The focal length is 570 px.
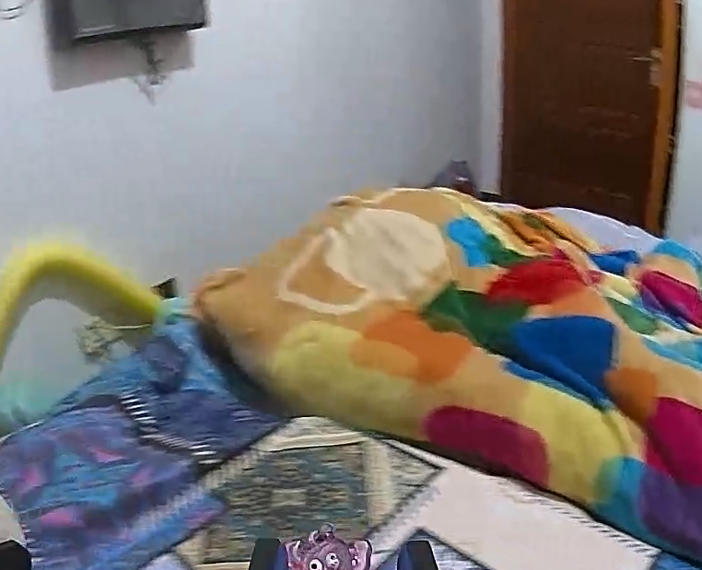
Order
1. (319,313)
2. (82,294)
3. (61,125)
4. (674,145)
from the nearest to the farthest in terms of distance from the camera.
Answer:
(319,313) → (61,125) → (82,294) → (674,145)

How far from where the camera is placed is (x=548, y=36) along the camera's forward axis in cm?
252.4

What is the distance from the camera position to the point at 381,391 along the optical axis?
619 mm

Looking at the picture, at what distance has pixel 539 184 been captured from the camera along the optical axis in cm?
282.6

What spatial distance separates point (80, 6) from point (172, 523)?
1.10 m

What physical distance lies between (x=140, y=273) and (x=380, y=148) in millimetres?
1148

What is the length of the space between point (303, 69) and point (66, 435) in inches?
59.01

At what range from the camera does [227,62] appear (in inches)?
59.38

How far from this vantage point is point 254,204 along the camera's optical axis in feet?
5.65

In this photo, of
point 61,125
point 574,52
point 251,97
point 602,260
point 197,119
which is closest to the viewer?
point 602,260

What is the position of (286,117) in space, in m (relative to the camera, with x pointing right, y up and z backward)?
(-0.196, 0.542, -1.755)

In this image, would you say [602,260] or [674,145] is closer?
[602,260]

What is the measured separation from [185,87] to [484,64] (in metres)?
1.87

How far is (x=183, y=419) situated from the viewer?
24.52 inches

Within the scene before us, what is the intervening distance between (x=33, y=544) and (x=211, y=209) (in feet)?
4.16

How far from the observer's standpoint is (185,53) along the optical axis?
1389 mm

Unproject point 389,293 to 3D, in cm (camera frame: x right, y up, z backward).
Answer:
(5.1, -1.1, -76.8)

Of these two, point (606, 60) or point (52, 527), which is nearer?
point (52, 527)

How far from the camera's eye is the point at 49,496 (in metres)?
0.47

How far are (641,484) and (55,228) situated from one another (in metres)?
1.25

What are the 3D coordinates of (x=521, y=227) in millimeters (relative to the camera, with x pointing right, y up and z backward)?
(335, 123, -1095)

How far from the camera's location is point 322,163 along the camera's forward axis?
194.9 centimetres

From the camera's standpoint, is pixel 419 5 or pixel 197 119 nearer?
pixel 197 119
